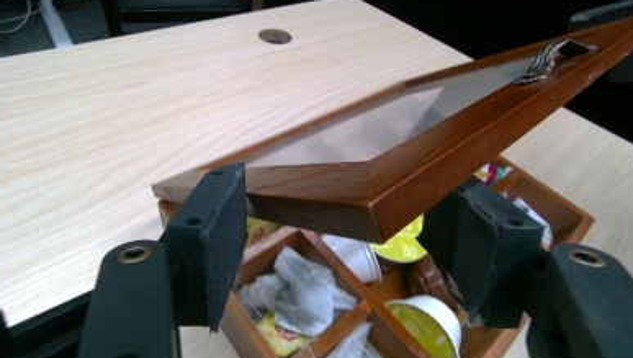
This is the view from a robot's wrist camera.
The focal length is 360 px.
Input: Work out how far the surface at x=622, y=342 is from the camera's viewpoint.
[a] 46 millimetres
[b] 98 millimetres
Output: [a]
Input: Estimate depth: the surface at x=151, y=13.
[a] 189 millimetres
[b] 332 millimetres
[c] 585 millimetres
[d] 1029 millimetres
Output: [d]
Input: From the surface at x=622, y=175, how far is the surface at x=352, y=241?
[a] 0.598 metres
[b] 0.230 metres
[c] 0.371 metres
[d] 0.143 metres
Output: [c]
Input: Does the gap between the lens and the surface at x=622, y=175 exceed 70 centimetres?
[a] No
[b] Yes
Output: [a]
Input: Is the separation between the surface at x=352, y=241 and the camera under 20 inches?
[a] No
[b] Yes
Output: [b]
